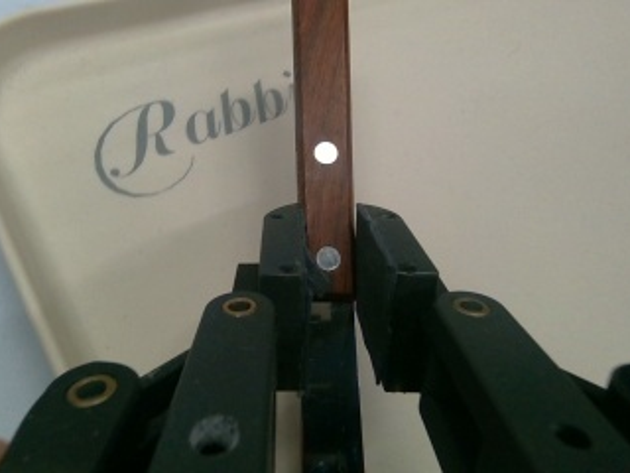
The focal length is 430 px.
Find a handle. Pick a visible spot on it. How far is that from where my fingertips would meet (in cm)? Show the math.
Where the fingertips would meet: at (323, 244), depth ≈ 11.2 cm
Handle: at (323, 119), depth ≈ 10.0 cm
Ahead = object depth - fingertip depth = 10.0 - 11.2 = -1.2 cm
Right of the fingertips ≈ -0.1 cm
Down from the fingertips ≈ -2.9 cm
Total distance = √(ahead² + right² + down²) = √((-1.2)² + (-0.1)² + (-2.9)²) = 3.1 cm
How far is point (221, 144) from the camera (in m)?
0.141
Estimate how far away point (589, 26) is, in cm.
22.7
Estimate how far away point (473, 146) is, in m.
0.171
